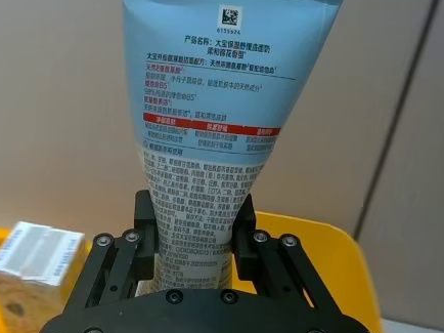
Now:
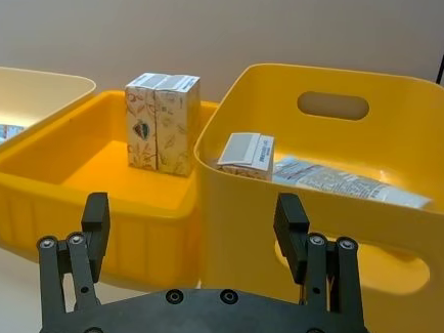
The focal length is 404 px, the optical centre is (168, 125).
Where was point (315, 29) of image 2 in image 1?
hidden
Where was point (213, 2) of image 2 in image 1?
[98, 130]
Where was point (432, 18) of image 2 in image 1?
[350, 173]
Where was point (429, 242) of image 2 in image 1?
out of view
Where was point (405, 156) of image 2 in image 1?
hidden
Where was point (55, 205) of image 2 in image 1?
out of view
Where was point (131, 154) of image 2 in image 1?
[8, 326]
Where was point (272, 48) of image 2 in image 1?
hidden
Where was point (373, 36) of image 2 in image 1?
[286, 183]
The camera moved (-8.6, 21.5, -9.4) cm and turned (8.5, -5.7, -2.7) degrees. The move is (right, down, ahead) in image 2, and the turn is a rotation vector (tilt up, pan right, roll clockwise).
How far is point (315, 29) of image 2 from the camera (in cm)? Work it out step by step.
Same point in image 1: hidden, so can't triangulate
Depth by eye: about 46.6 cm
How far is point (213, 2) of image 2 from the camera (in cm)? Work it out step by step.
Same point in image 1: (98, 130)
Lens distortion: small
With the camera's turn undone = (98, 130) rotated by (-8.5, 5.7, 2.7) degrees = (137, 188)
Parallax in y = 188 - 2 = 186 px
Pixels from centre = 188 - 125 = 63 px
Depth = (focal length * move down - pixels from centre * move ahead) / parallax = (404 * 21.5 - 63 * (-9.4)) / 186 = (8686 - (-592.2)) / 186 = 9278.2 / 186 = 49.9 cm
